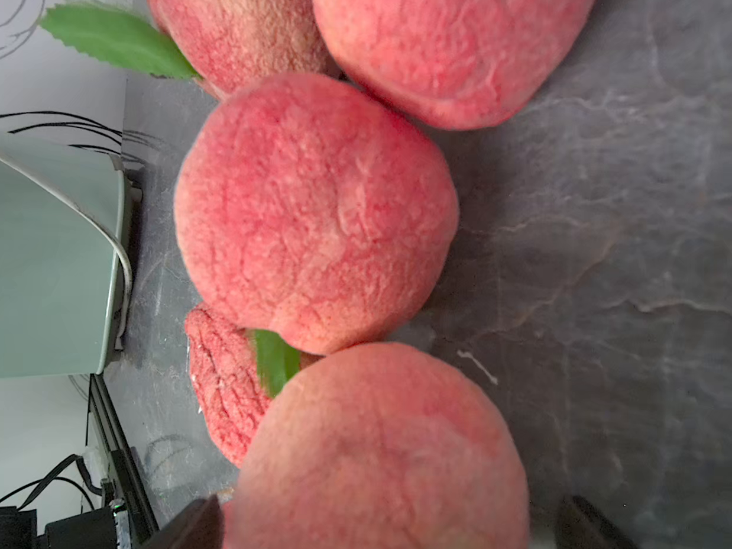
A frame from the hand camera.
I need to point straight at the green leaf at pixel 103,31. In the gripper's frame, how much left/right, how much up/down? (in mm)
Left: 100mm, up: 101mm.
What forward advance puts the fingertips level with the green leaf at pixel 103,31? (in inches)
3.8in.
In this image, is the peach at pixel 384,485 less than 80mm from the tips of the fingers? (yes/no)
Yes.
